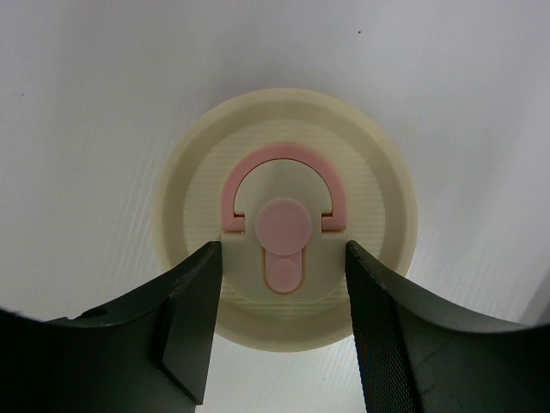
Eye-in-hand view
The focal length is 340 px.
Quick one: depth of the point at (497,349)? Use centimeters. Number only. 4.4
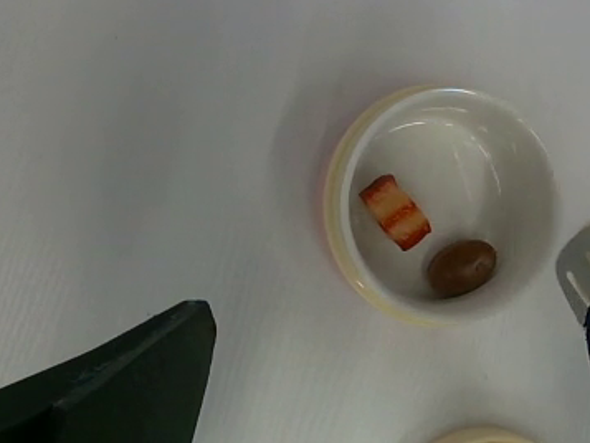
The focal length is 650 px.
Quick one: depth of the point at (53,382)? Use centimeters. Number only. 10.3
